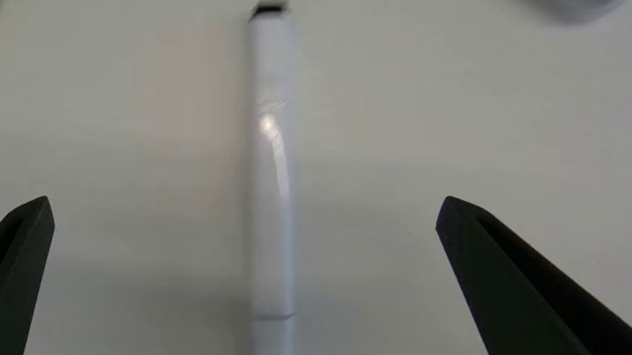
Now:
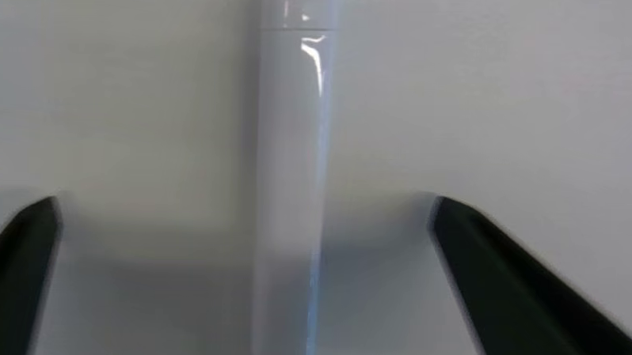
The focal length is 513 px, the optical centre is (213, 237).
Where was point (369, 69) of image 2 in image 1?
[315, 123]
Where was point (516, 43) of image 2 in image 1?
[405, 105]
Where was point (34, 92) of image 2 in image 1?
[114, 142]
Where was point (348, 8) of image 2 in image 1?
[300, 88]
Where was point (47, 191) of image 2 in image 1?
[118, 203]
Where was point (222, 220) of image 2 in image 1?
[228, 220]
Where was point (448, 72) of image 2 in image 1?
[365, 123]
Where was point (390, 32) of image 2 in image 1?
[326, 101]
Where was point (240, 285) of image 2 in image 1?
[241, 264]
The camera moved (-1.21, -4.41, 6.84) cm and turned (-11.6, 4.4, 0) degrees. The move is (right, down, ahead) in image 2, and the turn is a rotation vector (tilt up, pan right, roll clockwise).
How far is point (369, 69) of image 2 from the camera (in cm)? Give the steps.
Same point in image 1: (315, 123)
Lens distortion: small
Corrected for the turn = (315, 123) rotated by (11.6, -4.4, 0) degrees = (280, 9)
Disparity in x = 280 − 369 = -89 px
Pixels from centre = 280 − 213 = 67 px
Depth = (focal length × move right − pixels from centre × move ahead) / disparity = (513 × (-1.21) − 67 × 6.84) / (-89) = (-620.73 − 458.28) / (-89) = -1079.01 / (-89) = 12.1 cm
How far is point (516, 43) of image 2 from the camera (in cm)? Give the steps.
Same point in image 1: (405, 105)
Lens distortion: small
Corrected for the turn = (405, 105) rotated by (11.6, -4.4, 0) degrees = (374, -8)
Disparity in x = 374 − 516 = -142 px
Pixels from centre = 374 − 213 = 161 px
Depth = (focal length × move right − pixels from centre × move ahead) / disparity = (513 × (-1.21) − 161 × 6.84) / (-142) = (-620.73 − 1101.24) / (-142) = -1721.97 / (-142) = 12.1 cm
